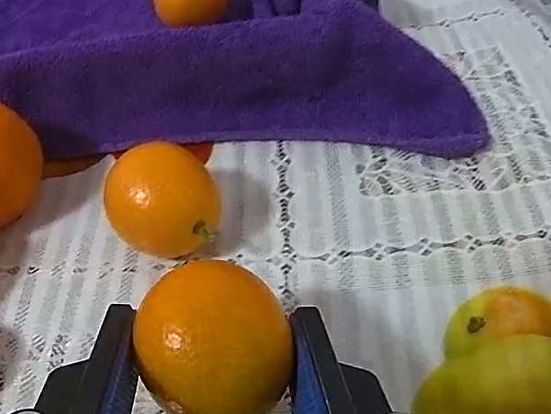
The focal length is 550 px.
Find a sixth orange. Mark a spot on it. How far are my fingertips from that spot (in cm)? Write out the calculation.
Where the fingertips would meet: pixel (218, 334), depth ~ 12.9 cm
Sixth orange: pixel (212, 345), depth ~ 9.7 cm
Forward = object depth - fingertip depth = 9.7 - 12.9 = -3.2 cm
Right of the fingertips ~ -0.1 cm
Down from the fingertips ~ -0.7 cm
Straight-line distance = sqrt(forward**2 + right**2 + down**2) = sqrt((-3.2)**2 + (-0.1)**2 + (-0.7)**2) = 3.3 cm
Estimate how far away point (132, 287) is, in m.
0.156
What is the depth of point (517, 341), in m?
0.124
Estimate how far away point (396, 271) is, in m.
0.146
